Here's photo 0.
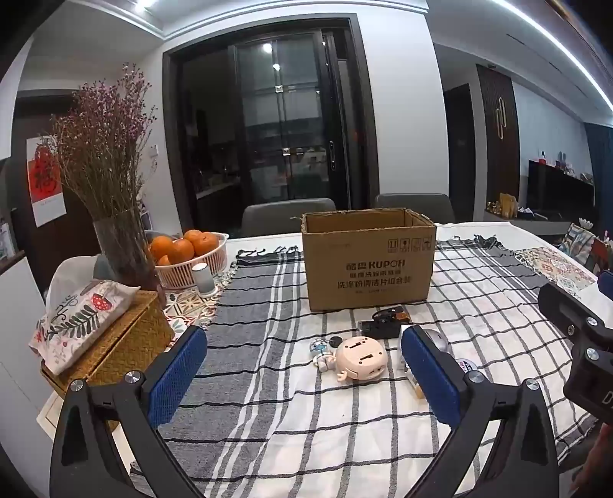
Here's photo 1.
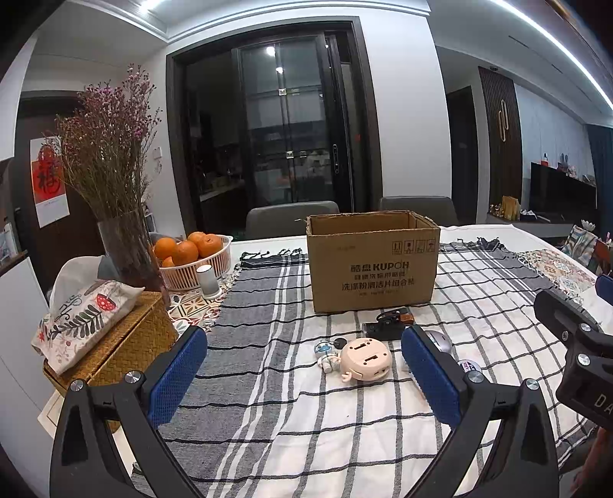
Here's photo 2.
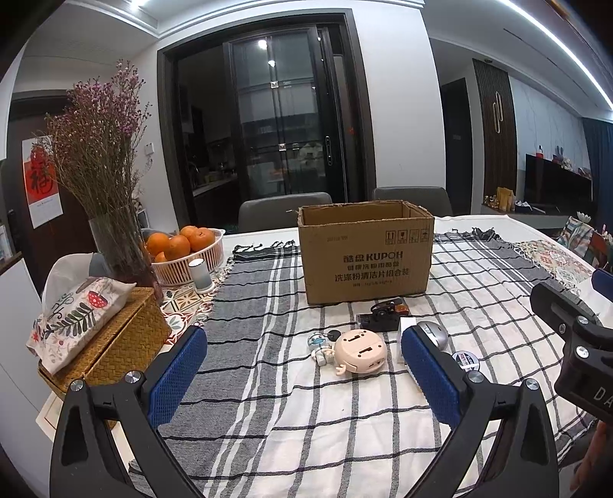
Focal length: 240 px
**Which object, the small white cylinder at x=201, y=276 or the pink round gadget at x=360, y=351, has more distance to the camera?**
The small white cylinder

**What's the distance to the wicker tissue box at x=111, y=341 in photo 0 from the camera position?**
9.5 in

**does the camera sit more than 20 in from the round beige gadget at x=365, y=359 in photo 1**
No

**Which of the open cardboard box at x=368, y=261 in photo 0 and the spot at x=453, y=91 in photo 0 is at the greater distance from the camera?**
The spot at x=453, y=91 in photo 0

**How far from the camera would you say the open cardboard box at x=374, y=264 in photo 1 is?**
14.8 in

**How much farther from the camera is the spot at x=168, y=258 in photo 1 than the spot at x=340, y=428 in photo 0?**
15.1 in

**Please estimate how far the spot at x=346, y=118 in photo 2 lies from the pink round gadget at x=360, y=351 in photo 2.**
67.1 in

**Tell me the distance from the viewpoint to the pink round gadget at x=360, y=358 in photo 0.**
10.7 in

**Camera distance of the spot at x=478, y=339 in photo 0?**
11.3 in

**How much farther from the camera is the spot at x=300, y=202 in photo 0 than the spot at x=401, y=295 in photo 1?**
19.0 in

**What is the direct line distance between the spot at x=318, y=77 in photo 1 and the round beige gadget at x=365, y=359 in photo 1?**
72.3 in

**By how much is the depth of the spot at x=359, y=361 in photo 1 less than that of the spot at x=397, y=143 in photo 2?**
45.2 in

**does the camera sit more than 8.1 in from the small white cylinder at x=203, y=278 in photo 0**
Yes

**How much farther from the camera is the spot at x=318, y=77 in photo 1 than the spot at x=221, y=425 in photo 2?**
44.8 in

